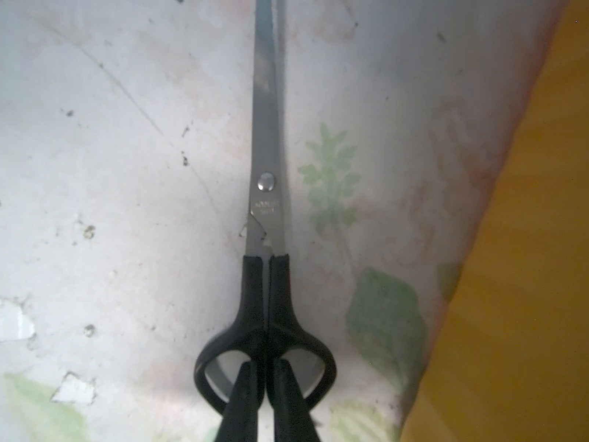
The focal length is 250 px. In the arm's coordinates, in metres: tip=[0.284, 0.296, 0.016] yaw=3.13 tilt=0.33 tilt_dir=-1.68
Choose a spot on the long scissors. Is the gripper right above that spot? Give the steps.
Long scissors: pixel (264, 333)
Where the gripper would land: (259, 362)
Error right in the image ≈ 0.002 m
Error up in the image ≈ 0.015 m
Image right, in the arm's axes = (cos(yaw), sin(yaw)) = (cos(3.13), sin(3.13)) = (-1.000, 0.012)
Image up, in the arm's axes = (-sin(yaw), cos(yaw)) = (-0.012, -1.000)
Move = error right × image right + error up × image up = 0.002 × (-1.000, 0.012) + 0.015 × (-0.012, -1.000) = (-0.002, -0.015) m
Target = tip + move = (0.284, 0.296) + (-0.002, -0.015) = (0.282, 0.281) m
Distance to move = √((-0.002)² + (-0.015)²) = 0.015 m
Lined up (within 0.02 m)? 0.015 < 0.02, so yes
